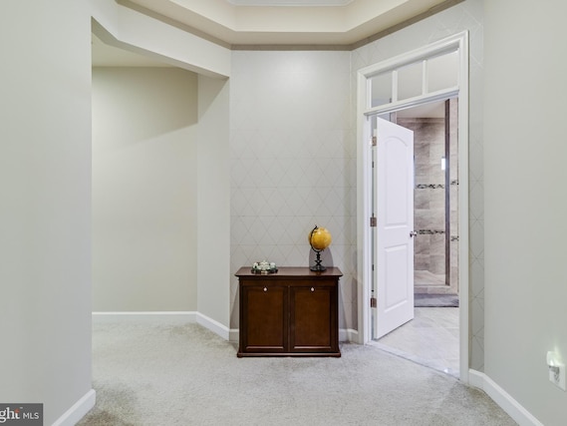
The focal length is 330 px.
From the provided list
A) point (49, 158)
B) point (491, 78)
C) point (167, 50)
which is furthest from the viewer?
point (167, 50)

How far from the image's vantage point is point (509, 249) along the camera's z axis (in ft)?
6.52

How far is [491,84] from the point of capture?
2.17 meters

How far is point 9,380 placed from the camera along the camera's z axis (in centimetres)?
151

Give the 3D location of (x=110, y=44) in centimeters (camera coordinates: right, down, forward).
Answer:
(-130, -126, 250)

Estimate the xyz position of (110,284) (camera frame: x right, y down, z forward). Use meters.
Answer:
(-1.92, 0.79, 3.70)

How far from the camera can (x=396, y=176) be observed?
3.34 m

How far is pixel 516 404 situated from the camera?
1.89 m

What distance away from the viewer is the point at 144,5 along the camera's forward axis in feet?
8.37

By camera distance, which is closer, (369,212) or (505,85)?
(505,85)

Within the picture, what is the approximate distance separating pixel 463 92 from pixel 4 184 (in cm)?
277

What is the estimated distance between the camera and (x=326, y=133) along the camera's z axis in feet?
10.3

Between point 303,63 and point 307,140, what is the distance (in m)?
0.74

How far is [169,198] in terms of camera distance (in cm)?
372

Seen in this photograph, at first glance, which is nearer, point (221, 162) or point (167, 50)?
point (167, 50)

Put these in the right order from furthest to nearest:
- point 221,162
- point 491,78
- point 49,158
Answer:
point 221,162 → point 491,78 → point 49,158

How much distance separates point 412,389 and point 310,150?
2.13m

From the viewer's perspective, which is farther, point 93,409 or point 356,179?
point 356,179

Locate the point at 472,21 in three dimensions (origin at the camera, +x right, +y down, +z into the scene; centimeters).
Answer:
(135, -137, 231)

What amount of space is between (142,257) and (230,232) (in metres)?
1.22

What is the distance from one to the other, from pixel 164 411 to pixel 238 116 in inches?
96.5

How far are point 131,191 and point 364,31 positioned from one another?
2.89m

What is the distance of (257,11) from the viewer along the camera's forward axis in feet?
9.62
